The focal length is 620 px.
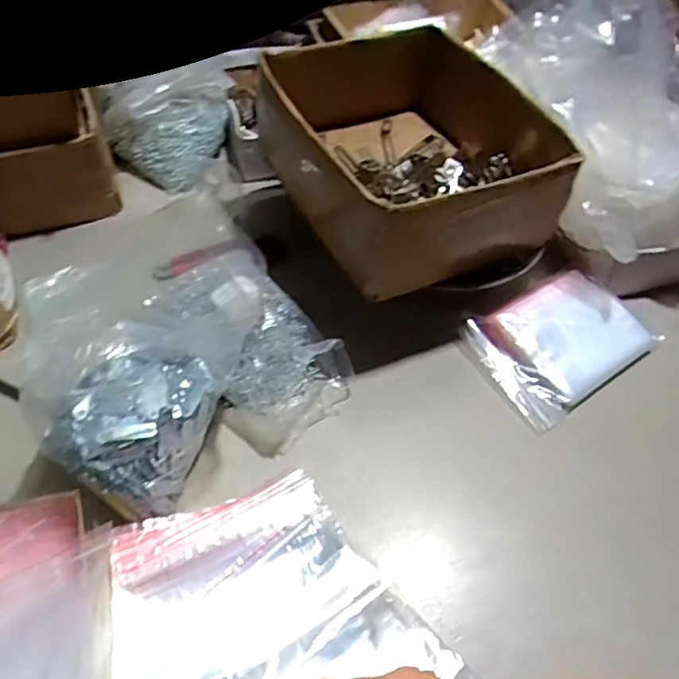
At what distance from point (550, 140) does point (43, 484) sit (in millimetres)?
610

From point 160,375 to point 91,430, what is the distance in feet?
0.25

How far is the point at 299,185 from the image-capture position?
0.69m

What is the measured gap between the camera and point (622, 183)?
0.64 m

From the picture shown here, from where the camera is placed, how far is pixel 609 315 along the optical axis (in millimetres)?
705

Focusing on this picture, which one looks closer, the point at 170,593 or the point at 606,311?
the point at 170,593

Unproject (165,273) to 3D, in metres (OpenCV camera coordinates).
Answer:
(-0.210, -0.080, 0.747)

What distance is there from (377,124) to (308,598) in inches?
22.84

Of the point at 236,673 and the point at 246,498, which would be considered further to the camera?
the point at 246,498

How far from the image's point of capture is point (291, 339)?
0.66 m

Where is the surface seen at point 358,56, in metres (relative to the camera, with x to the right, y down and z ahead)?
(0.025, -0.364, 0.793)

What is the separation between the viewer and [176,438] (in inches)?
21.29

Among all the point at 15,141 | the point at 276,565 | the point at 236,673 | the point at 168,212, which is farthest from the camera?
the point at 168,212

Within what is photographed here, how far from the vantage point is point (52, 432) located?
53.6cm

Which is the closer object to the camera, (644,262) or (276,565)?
(276,565)

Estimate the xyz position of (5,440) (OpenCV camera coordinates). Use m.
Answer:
(-0.325, 0.098, 0.601)

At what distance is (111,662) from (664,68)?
2.581 feet

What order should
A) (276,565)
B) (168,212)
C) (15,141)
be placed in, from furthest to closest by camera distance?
(168,212) > (15,141) > (276,565)

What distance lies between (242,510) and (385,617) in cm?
14.8

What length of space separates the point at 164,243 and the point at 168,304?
18.6 cm

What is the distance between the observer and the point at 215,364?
615mm

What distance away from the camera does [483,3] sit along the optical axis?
95.2 centimetres

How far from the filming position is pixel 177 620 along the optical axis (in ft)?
1.59
